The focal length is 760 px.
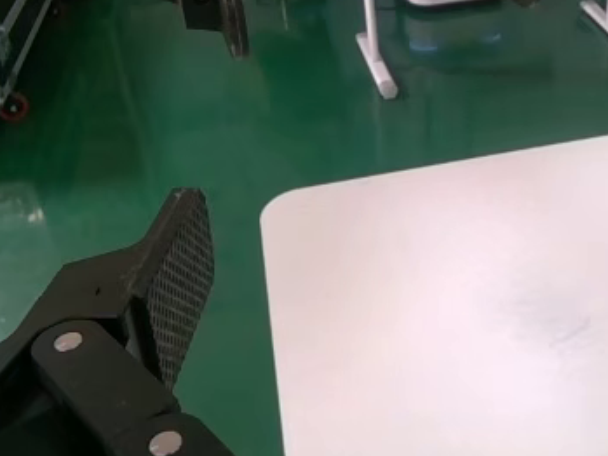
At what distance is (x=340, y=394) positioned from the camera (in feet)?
2.20

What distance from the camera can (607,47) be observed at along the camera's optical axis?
8.869 ft

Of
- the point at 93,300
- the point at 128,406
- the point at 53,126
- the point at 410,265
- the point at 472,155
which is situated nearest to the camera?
the point at 128,406

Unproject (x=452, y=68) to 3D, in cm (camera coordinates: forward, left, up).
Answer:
(270.6, -54.4, 58.3)

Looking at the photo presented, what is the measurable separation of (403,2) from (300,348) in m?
2.80

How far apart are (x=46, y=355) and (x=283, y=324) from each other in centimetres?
64.8

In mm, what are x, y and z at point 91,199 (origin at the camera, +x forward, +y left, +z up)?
(2296, 606, 88)

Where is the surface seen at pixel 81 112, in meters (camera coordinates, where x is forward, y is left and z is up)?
(2.743, 0.767, 0.409)

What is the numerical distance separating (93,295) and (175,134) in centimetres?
249.0

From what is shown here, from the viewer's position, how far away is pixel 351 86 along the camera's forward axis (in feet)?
8.84

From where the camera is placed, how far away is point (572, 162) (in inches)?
35.24

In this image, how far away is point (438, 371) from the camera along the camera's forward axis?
67.5 cm

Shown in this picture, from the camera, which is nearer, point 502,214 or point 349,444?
point 349,444

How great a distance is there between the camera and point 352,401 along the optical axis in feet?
2.18

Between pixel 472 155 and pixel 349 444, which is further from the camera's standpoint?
pixel 472 155

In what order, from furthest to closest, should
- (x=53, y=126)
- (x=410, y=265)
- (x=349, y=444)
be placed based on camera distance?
(x=53, y=126)
(x=410, y=265)
(x=349, y=444)

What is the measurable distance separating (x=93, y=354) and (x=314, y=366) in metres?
0.61

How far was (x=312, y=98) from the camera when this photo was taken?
2.64 m

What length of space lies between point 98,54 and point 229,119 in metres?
0.86

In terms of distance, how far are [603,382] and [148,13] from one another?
10.324 feet

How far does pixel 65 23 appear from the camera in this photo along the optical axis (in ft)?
11.22

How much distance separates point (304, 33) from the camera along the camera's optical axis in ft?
10.13
